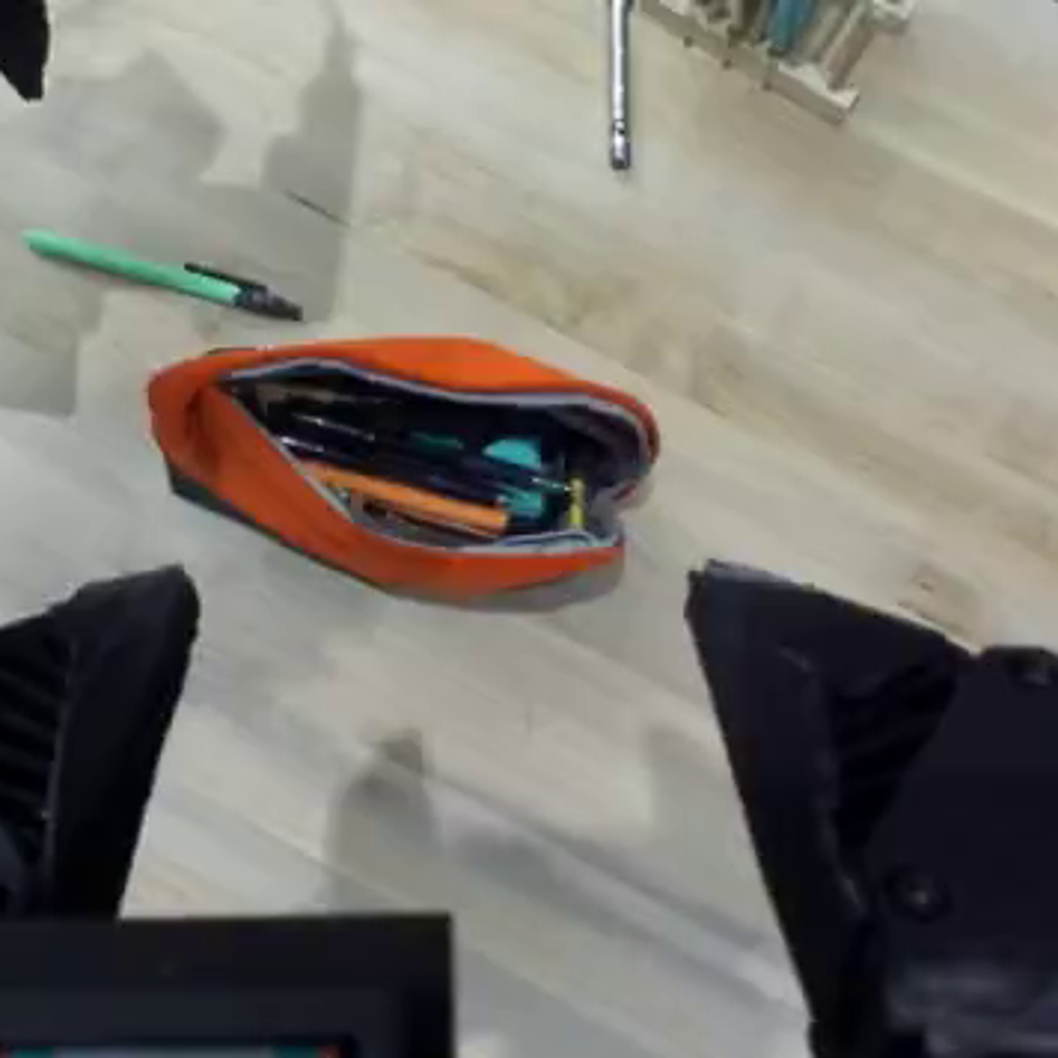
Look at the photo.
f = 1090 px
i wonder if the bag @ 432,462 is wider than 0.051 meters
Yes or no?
Yes.
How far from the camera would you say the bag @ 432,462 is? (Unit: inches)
19.9 inches.
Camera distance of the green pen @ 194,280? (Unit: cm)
54.6 centimeters.
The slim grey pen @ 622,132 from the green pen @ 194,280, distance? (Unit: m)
0.237 meters.
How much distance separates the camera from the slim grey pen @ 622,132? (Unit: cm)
57.3 centimeters.
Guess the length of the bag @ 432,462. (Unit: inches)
8.5 inches.
